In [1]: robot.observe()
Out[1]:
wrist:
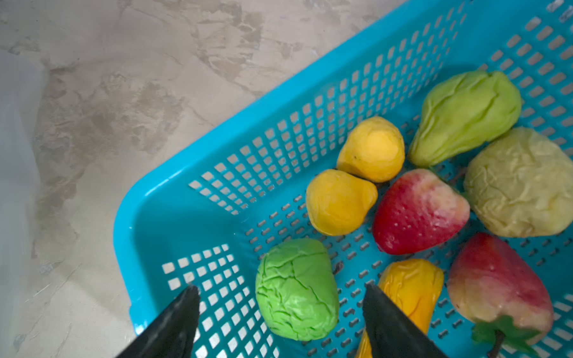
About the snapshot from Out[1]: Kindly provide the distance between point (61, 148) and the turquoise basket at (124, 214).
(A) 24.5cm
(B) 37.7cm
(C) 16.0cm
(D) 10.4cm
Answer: (A) 24.5cm
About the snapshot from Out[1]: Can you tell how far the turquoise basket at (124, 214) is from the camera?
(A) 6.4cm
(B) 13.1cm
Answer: (B) 13.1cm
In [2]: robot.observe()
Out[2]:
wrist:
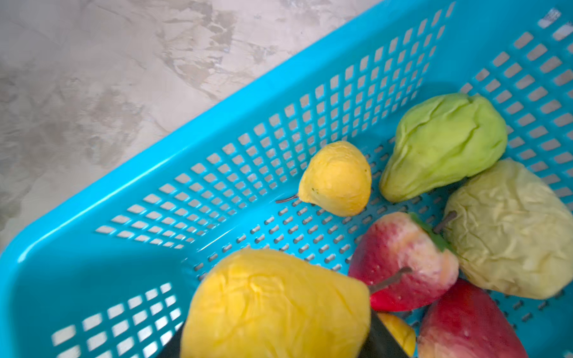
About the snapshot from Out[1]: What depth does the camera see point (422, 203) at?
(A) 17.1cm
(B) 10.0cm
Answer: (A) 17.1cm
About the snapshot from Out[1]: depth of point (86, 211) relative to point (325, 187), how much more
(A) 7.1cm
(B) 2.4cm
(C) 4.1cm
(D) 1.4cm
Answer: (A) 7.1cm
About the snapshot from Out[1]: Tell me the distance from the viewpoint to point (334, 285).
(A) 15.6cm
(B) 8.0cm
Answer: (A) 15.6cm
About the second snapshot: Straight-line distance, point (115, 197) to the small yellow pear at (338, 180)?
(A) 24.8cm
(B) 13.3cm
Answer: (B) 13.3cm
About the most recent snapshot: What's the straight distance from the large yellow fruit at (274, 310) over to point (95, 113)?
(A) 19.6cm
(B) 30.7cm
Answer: (B) 30.7cm
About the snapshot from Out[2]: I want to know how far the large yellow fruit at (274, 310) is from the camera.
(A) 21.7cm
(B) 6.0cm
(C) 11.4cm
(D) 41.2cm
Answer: (B) 6.0cm
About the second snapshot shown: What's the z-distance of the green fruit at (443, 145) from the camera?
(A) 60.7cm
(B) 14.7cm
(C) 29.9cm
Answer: (B) 14.7cm
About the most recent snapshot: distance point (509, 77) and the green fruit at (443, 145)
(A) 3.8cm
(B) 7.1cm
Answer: (B) 7.1cm
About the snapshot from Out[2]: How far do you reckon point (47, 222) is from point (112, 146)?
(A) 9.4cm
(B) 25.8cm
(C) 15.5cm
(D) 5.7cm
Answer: (C) 15.5cm
